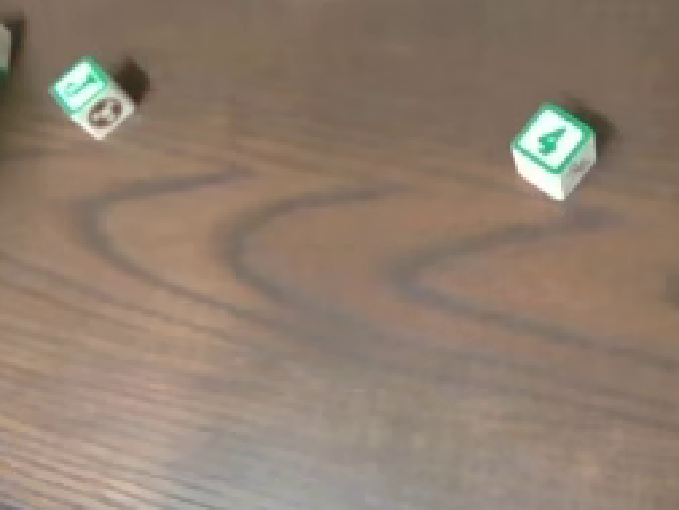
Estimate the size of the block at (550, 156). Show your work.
Actual span ≈ 3.7 cm
Endpoints: (532, 181), (579, 118)
Span in the image = √((579 − 532)² + (181 − 118)²) = 79 px
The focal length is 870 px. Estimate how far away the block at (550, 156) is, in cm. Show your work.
Distance from the camera = focal length × actual span ÷ span in the image = 870 × 3.7 ÷ 79 = 40.7 cm
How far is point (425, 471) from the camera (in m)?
0.397
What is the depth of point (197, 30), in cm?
53.2
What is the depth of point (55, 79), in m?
0.544
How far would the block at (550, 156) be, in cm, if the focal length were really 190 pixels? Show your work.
Distance from the camera = focal length × actual span ÷ span in the image = 190 × 3.7 ÷ 79 = 8.9 cm
